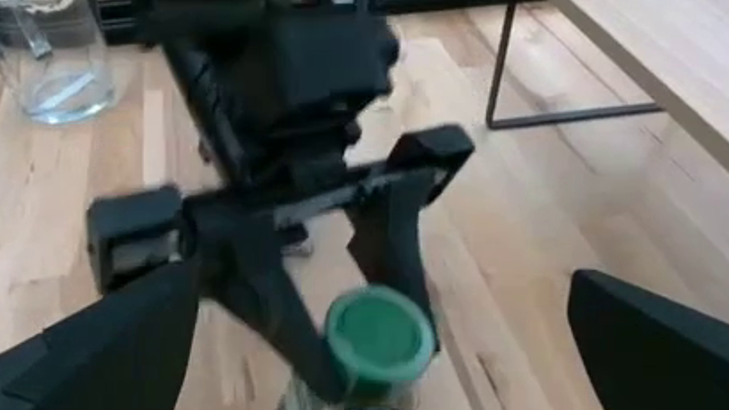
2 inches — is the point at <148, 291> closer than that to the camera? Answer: No.
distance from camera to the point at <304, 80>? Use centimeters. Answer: 20.2 centimeters.
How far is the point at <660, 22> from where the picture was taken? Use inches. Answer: 14.0 inches.
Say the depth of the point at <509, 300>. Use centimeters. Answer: 38.2 centimeters.
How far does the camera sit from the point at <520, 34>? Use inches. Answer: 25.2 inches.
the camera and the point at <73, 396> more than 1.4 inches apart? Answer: Yes.
